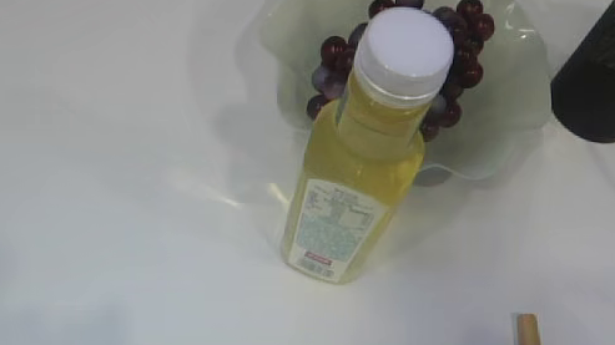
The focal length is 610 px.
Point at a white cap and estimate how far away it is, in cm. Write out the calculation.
Position in the image: (404, 52)
Opposite edges: (386, 104), (420, 10)
Size in pixels = sqrt((420 - 386)^2 + (104 - 10)^2) = 100 px
Physical size: about 4.2 cm
Distance = focal length * physical size / size in pixels = 610 * 4.2 / 100 = 25.6 cm
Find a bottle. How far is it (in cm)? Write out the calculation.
Position in the image: (366, 148)
Opposite edges: (315, 120), (418, 166)
Size in pixels = sqrt((418 - 315)^2 + (166 - 120)^2) = 113 px
Physical size: about 5.9 cm
Distance = focal length * physical size / size in pixels = 610 * 5.9 / 113 = 31.8 cm
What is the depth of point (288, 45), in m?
0.461
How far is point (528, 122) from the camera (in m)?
0.451
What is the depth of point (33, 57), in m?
0.482
